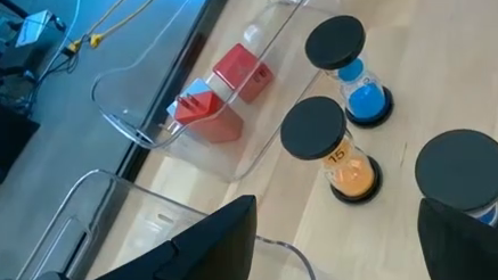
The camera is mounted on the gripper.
Prompt: Shifting my gaze from the red block at column 238, row 63 to the black cap at column 315, row 122 in this shot, do my eyes move right or left?
Response: right

Prompt: Reading the photo as a north-up map, which of the black cap at column 315, row 122 or the red block at column 238, row 63 would you reach first when walking in from its southern edge?
Response: the black cap

Prompt: A person faces the camera. To push the red block at column 238, row 63 toward the black cap at column 315, row 122, which way should they slide it, their right or left?
Response: left

